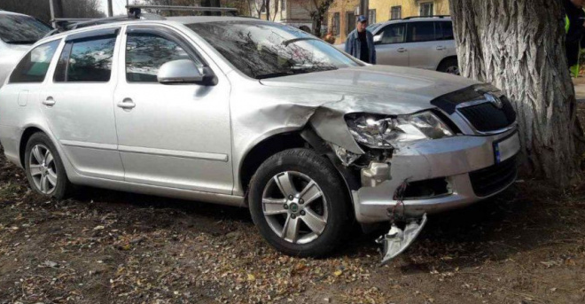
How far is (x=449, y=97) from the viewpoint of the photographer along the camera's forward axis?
376 cm

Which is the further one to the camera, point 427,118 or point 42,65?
point 42,65

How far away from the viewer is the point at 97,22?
24.0 ft

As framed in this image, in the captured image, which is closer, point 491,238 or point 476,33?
point 491,238

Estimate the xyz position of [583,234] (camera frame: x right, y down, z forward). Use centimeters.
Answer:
(195, 55, 390)

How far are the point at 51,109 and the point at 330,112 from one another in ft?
9.24

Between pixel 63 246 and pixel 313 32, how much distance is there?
19.5m

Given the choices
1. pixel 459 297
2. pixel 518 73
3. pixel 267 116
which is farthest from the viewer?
pixel 518 73

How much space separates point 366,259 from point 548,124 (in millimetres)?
1999

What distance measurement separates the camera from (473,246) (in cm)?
385

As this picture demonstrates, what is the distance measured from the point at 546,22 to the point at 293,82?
7.12ft

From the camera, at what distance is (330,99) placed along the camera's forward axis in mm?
3667

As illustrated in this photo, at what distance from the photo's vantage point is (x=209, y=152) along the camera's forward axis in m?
4.13

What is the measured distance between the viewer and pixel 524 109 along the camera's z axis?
4700 mm

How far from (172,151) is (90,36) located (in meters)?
1.52

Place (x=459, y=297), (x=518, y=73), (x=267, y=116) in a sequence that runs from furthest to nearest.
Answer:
(x=518, y=73)
(x=267, y=116)
(x=459, y=297)

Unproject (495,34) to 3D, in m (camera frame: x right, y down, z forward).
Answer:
(1.68, -0.98, 4.82)

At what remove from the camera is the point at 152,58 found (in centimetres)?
461

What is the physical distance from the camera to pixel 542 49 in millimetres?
4625

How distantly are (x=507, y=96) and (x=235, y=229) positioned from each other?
97.4 inches

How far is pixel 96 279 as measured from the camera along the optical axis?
12.2 feet

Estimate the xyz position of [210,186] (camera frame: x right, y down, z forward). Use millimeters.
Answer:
(-598, 252, 4247)

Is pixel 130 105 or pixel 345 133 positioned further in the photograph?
pixel 130 105
